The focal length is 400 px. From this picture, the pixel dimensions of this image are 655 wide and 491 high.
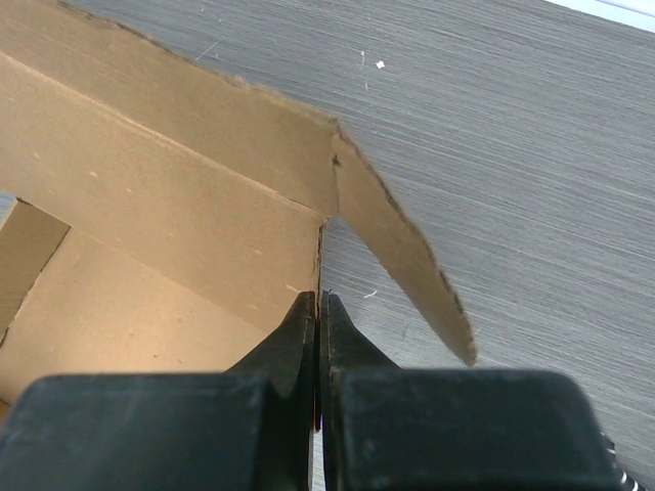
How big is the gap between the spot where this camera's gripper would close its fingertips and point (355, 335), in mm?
50

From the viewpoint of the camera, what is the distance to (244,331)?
34.7 centimetres

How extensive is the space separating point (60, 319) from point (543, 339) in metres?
0.427

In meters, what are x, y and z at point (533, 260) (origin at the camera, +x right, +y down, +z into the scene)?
(0.185, 0.009, 0.349)

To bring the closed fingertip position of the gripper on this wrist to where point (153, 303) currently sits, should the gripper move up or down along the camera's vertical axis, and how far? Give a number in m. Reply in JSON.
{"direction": "down", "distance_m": 0.029}

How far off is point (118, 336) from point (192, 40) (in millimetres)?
283

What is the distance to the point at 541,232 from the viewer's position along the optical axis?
0.351m

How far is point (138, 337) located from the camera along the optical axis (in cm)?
35.3

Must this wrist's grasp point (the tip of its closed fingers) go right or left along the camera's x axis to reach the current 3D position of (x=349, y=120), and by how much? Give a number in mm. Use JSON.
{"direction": "right", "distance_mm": 27}

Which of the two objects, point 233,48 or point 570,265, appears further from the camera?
point 233,48

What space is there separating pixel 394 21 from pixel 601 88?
0.196 meters

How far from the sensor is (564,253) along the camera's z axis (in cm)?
34.8

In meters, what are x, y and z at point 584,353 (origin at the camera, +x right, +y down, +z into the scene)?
(0.226, 0.089, 0.342)

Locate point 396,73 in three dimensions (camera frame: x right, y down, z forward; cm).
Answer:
(6.8, -16.3, 36.7)

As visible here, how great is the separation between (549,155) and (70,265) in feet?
1.453

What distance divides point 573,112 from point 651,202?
104 mm

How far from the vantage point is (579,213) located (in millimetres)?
350

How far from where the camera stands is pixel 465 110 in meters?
0.362

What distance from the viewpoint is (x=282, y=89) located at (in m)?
0.372

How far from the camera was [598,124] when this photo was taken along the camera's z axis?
35.5 cm

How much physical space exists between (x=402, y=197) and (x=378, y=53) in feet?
0.449

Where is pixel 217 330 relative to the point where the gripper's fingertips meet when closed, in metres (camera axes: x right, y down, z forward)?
(-0.089, 0.052, 0.200)

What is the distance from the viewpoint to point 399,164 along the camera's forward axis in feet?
1.184
